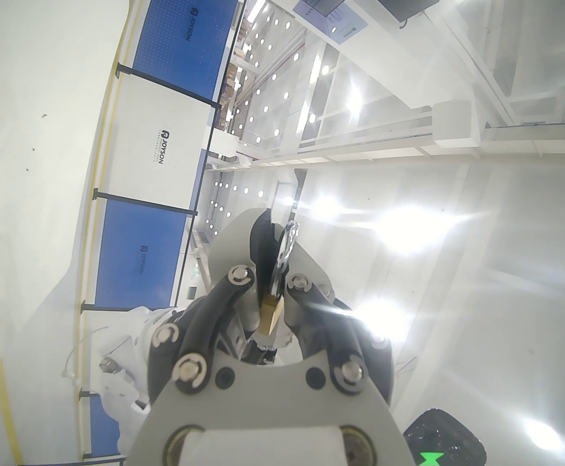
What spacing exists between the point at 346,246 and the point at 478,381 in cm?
421.1

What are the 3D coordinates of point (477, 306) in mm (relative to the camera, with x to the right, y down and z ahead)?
(4115, 1507, 4016)

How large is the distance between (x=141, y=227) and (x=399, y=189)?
597.4 centimetres

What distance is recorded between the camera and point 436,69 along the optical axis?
2967mm

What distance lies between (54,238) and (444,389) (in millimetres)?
6497

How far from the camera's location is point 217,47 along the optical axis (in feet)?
8.119

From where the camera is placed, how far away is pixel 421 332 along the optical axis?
487.8 centimetres

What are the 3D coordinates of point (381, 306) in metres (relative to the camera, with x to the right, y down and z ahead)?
(2.907, 2.011, 5.675)

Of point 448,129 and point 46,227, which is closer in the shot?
point 46,227

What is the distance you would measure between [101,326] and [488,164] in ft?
25.211

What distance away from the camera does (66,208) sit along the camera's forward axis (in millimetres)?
387

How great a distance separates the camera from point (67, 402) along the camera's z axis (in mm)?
2417

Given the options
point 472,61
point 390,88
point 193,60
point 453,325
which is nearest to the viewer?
point 193,60

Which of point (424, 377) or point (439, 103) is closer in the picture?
point (439, 103)

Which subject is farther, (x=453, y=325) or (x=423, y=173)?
(x=423, y=173)

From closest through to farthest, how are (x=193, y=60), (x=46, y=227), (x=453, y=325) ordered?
1. (x=46, y=227)
2. (x=193, y=60)
3. (x=453, y=325)

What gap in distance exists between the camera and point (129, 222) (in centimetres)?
264.6

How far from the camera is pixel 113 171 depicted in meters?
2.440

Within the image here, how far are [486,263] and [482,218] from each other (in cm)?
95.0

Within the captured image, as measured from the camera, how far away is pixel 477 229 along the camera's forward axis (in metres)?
4.249

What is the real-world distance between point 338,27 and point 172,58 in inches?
86.43

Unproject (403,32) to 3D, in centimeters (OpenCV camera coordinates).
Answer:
(170.8, -265.7, 256.7)

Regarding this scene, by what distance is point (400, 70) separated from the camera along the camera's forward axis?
3201mm
